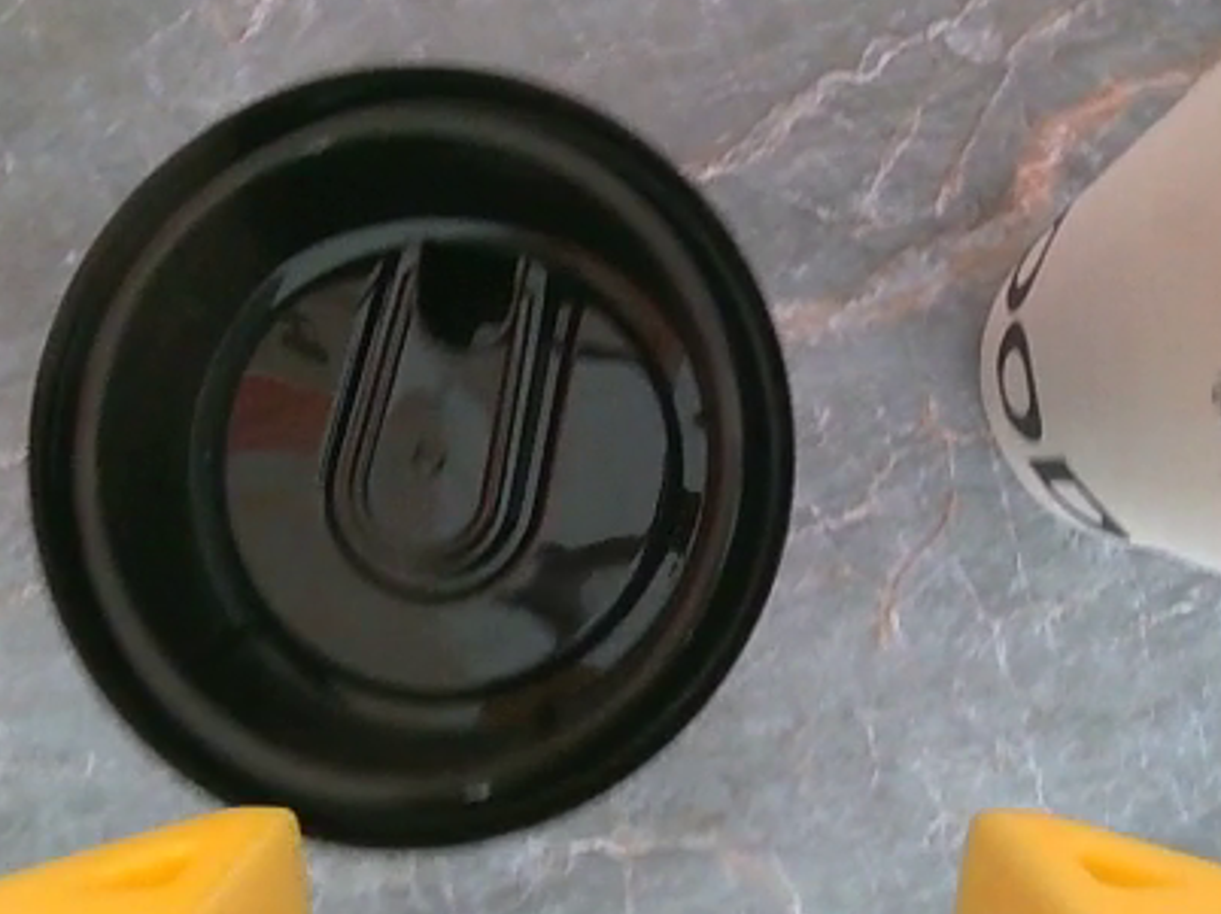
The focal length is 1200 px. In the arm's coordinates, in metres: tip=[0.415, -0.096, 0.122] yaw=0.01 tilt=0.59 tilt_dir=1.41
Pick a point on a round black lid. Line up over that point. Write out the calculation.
Round black lid: pixel (408, 447)
Where the gripper would land: (591, 769)
Offset right in the image ≈ -0.024 m
Offset up in the image ≈ 0.039 m
Image right, in the arm's axes = (cos(yaw), sin(yaw)) = (cos(0.01), sin(0.01)) = (1.000, 0.010)
Image up, in the arm's axes = (-sin(yaw), cos(yaw)) = (-0.010, 1.000)
Move = offset right × image right + offset up × image up = -0.024 × (1.000, 0.010) + 0.039 × (-0.010, 1.000) = (-0.024, 0.039) m
Goal = tip + move = (0.415, -0.096) + (-0.024, 0.039) = (0.391, -0.057) m
Length of the move = √((-0.024)² + 0.039²) = 0.046 m
Already lined up (within 0.02 m)? 0.046 ≥ 0.02, so no
